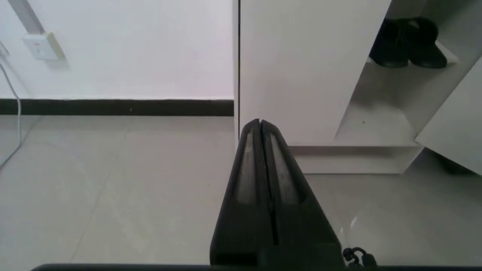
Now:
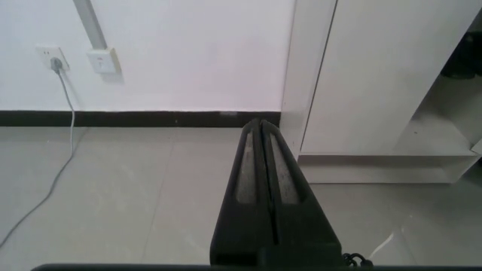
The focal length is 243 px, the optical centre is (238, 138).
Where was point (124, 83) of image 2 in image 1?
[69, 70]
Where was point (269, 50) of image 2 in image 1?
[213, 36]
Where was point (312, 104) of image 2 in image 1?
[237, 92]
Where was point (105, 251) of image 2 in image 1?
[38, 240]
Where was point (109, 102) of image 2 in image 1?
[57, 89]
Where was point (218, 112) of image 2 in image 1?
[173, 100]
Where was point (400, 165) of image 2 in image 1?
[352, 156]
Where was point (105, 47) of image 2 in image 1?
[42, 32]
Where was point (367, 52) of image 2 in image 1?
[284, 36]
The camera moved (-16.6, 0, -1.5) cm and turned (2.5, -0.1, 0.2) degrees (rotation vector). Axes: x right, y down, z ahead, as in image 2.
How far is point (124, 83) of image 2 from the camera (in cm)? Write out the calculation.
In image 1: (69, 70)
Lens distortion: small
Corrected for the turn = (69, 70) rotated by (-2.5, 0.1, -0.2) degrees = (71, 82)
Disparity in x = 71 - 124 = -53 px
Pixels from centre = 71 - 238 = -167 px
Depth = (focal length * move right - pixels from centre * move ahead) / disparity = (243 * (-16.6) - (-167) * (-1.5)) / (-53) = (-4033.8 - 250.5) / (-53) = -4284.3 / (-53) = 80.8 cm
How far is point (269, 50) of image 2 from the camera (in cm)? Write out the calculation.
In image 1: (213, 36)
Lens distortion: small
Corrected for the turn = (213, 36) rotated by (-2.5, 0.1, -0.2) degrees = (214, 48)
Disparity in x = 214 - 269 = -55 px
Pixels from centre = 214 - 238 = -24 px
Depth = (focal length * move right - pixels from centre * move ahead) / disparity = (243 * (-16.6) - (-24) * (-1.5)) / (-55) = (-4033.8 - 36) / (-55) = -4069.8 / (-55) = 74.0 cm
